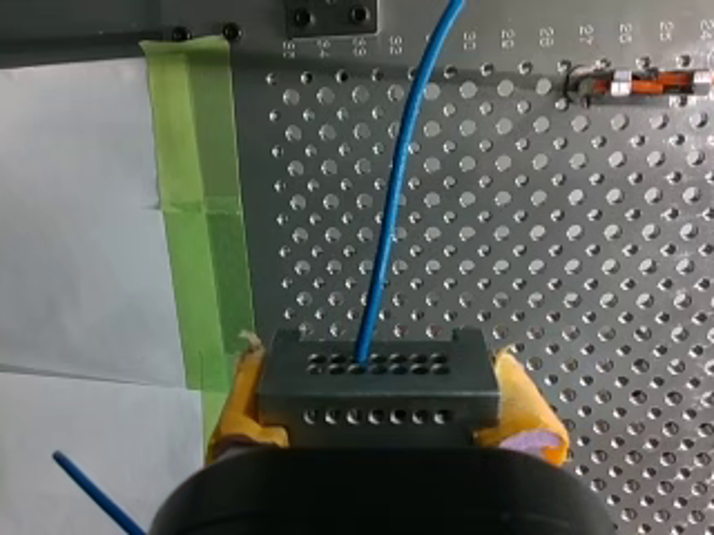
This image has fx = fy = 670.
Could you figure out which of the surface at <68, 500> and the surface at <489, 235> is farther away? The surface at <68, 500>
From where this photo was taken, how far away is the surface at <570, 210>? About 38 centimetres
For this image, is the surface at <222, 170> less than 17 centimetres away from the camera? Nope
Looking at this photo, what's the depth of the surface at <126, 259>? About 43 centimetres
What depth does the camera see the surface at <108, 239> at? About 43 centimetres
